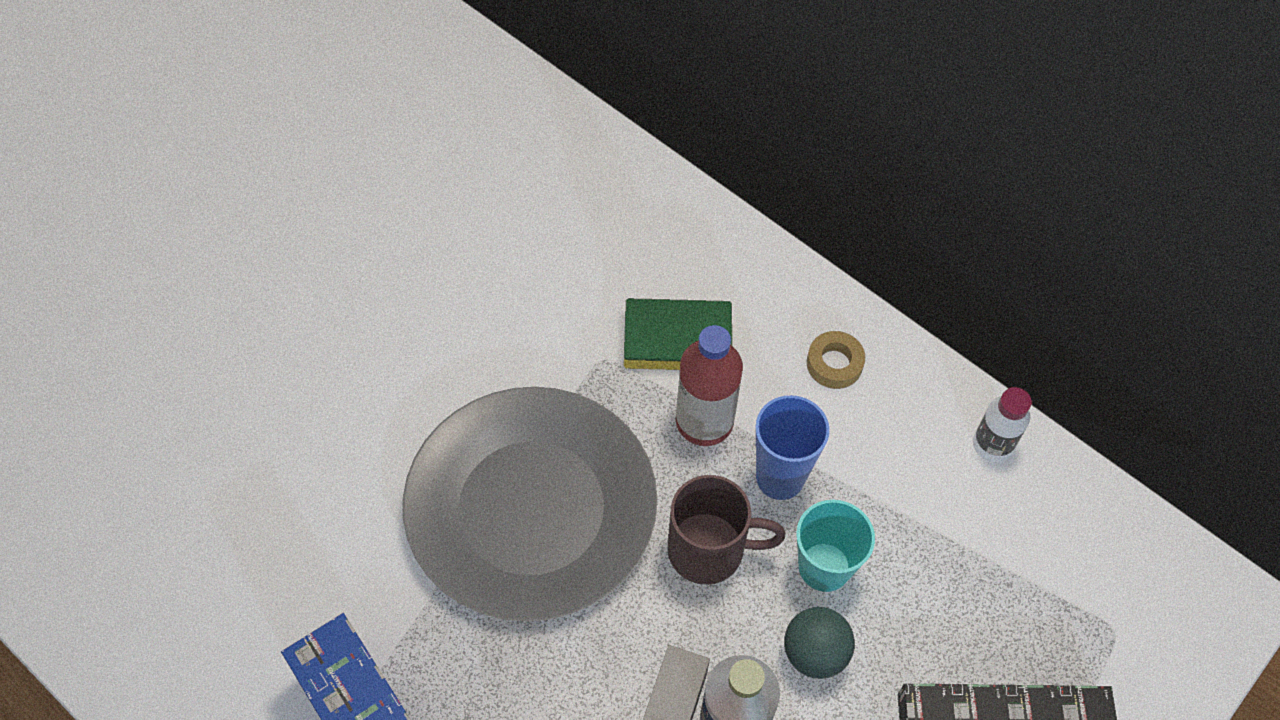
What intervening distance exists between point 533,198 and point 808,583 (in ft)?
1.797

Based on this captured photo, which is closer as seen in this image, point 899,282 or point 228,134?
point 228,134

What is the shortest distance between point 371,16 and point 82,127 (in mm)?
367

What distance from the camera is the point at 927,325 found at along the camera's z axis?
1845mm

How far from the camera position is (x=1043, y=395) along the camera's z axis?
1.770m

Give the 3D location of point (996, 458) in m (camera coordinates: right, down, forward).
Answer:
(0.368, 0.102, 1.464)

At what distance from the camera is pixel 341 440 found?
4.828 ft

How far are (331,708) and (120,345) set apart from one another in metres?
0.509

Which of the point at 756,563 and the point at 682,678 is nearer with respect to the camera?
the point at 682,678

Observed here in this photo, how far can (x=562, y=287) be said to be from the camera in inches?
61.71

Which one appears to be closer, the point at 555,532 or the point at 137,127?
the point at 555,532

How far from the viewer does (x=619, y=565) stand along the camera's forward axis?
1.388 metres

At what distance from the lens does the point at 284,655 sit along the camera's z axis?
1273 millimetres

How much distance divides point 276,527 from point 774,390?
53.2cm

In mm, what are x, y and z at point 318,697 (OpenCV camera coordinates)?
(-284, 299, 1255)

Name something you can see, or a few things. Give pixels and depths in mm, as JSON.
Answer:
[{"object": "bottle", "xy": [708, 388], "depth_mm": 1368}, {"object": "ball", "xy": [819, 642], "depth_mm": 1306}]

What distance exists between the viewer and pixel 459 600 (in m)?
1.363

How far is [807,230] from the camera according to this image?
1.890 metres
